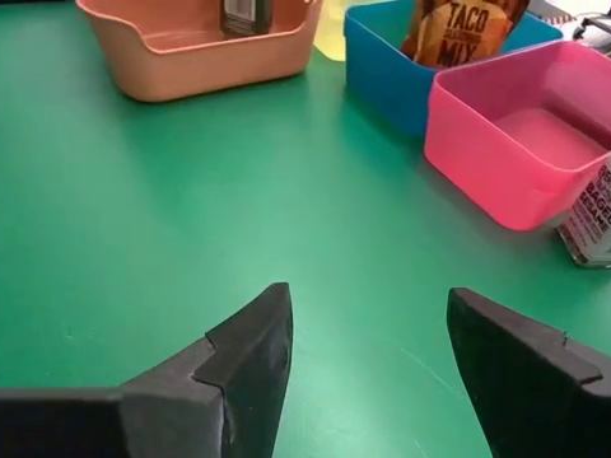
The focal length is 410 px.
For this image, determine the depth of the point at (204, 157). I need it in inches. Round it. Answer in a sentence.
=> From the viewpoint of this photo, the point at (204, 157) is 13 inches away.
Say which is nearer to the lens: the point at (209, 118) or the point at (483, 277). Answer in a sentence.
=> Comparing how far the point at (209, 118) and the point at (483, 277) are from the camera, the nearer is the point at (483, 277).
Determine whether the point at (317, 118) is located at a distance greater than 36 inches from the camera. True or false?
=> false
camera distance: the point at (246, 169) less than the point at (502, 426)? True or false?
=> false
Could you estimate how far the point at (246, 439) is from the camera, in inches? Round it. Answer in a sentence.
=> The point at (246, 439) appears at a camera distance of 3 inches.
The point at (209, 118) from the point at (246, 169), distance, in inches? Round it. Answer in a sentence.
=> The direct distance between the point at (209, 118) and the point at (246, 169) works out to 3 inches.
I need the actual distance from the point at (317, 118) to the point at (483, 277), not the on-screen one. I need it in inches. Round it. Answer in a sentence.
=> The 3D distance between the point at (317, 118) and the point at (483, 277) comes to 8 inches.
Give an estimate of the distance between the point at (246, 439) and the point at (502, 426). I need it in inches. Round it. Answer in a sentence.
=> Going straight from the point at (246, 439) to the point at (502, 426) covers 2 inches.
